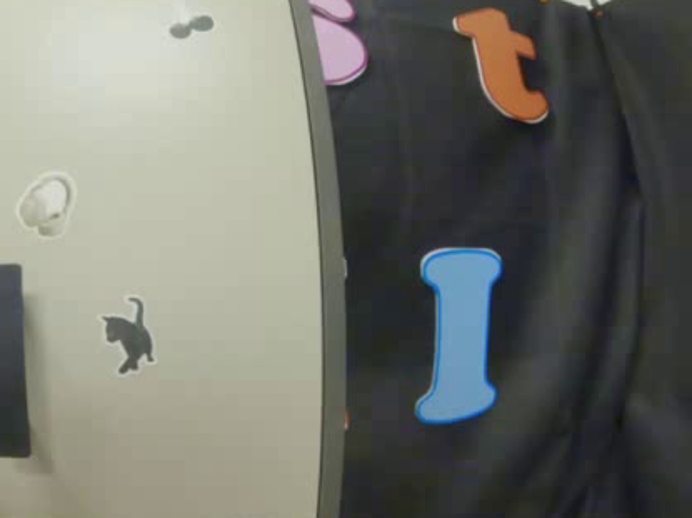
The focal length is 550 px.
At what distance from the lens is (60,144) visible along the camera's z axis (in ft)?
1.08

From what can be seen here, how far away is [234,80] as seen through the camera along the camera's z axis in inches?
14.75

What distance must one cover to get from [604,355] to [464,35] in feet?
2.22

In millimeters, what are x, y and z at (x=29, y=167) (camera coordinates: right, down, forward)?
(-214, -80, 321)

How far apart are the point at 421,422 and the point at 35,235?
0.63 meters

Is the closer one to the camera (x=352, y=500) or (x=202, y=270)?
(x=202, y=270)

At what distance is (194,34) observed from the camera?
0.37 metres

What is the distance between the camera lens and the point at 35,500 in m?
0.29

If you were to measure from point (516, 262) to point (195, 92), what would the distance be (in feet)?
2.09

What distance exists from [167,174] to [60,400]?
0.19m

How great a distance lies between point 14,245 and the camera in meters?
0.31

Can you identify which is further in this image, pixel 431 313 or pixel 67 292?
pixel 431 313

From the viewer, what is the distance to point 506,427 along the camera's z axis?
0.81 meters

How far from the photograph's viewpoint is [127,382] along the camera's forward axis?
32.1 cm

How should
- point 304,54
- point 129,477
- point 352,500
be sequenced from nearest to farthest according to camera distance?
point 129,477 < point 304,54 < point 352,500

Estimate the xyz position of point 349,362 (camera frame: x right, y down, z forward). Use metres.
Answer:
(0.008, 0.164, 0.749)

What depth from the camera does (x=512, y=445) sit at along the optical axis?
0.81m

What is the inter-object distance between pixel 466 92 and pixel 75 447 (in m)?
0.84

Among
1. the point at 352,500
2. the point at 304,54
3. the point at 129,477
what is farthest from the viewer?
the point at 352,500

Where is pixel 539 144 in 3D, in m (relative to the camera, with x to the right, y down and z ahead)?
(0.362, -0.235, 0.907)

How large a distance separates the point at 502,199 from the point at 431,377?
1.127 ft

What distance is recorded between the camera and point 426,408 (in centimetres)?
77.5

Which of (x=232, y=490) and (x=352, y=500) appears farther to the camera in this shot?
(x=352, y=500)
